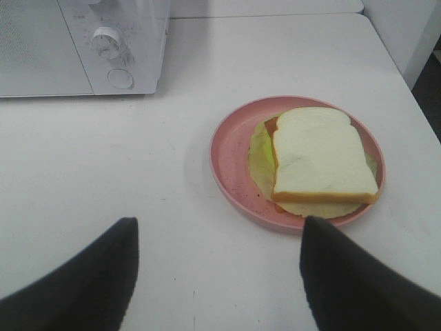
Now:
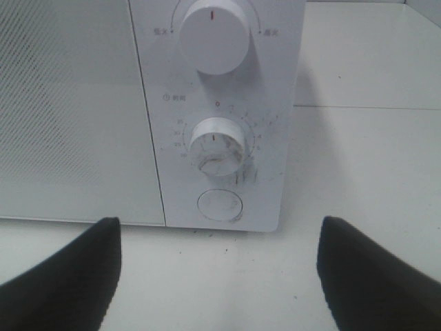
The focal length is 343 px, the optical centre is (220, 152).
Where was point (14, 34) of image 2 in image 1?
out of view
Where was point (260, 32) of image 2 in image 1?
out of view
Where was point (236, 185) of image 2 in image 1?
[125, 65]
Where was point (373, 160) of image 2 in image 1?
[231, 52]
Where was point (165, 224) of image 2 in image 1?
[93, 93]
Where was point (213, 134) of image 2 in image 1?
[100, 35]
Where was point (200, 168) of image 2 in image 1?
[100, 55]
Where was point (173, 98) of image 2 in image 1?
[78, 17]
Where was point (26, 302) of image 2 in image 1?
on the gripper
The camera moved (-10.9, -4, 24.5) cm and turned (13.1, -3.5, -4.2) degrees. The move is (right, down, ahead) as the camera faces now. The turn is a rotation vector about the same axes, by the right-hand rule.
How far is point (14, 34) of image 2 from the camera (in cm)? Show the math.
In image 1: out of view, so can't triangulate
Depth: about 20.2 cm
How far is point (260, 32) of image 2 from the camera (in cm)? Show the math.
In image 1: out of view, so can't triangulate
Depth: about 19.0 cm
